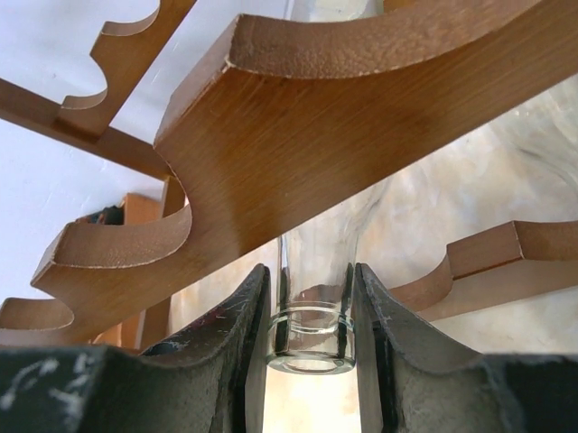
If I'm looking through this camera, how far away is point [245, 250]?
10.7 cm

Which is further off, point [109, 154] or point [74, 177]?
point [74, 177]

How far off is point [125, 305] from whoever took this picture?
14.8 cm

Now determine: point [17, 159] or point [218, 198], which is farther from the camera?
point [17, 159]

Give me the depth of point [41, 214].
52.9 cm

